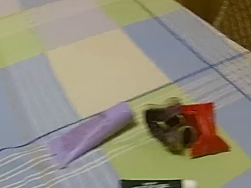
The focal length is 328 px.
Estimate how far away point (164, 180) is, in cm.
34.0
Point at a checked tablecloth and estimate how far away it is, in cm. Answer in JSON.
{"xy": [99, 70], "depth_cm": 48.5}
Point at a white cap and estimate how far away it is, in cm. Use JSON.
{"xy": [189, 186], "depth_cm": 33.1}
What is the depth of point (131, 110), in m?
0.390
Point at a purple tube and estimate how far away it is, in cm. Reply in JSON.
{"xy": [93, 134], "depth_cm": 38.4}
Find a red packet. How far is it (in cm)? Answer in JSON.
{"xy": [204, 129], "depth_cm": 35.9}
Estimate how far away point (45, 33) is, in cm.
56.7
